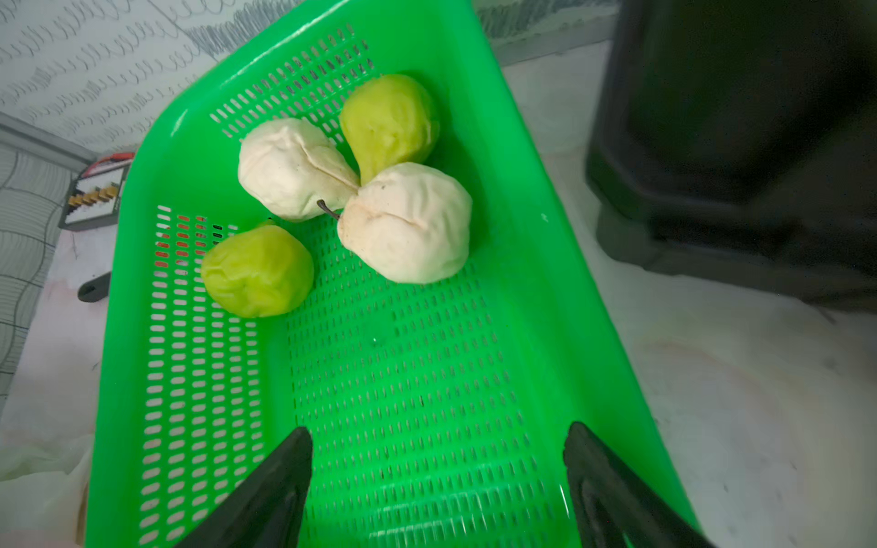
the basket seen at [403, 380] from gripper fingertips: 12.3 cm.
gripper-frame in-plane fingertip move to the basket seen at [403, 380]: Left: 2.3 cm, then down: 7.3 cm.
